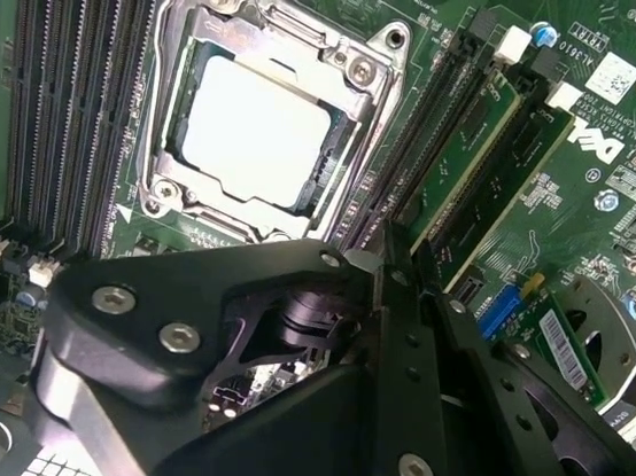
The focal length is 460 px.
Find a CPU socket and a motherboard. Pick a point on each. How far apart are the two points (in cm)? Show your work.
CPU socket: pixel (272, 109), depth: about 14.7 cm
Motherboard: pixel (548, 138), depth: about 12.7 cm
Gap in the image plane: about 8.3 cm
Depth gap = 14.7 - 12.7 = 2.0 cm
Distance = sqrt(gap in the image plane^2 + depth gap^2) = sqrt(8.3^2 + 2.0^2) = 8.5 cm
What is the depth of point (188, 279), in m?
0.084
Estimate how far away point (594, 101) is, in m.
0.146
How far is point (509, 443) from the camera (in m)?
0.077
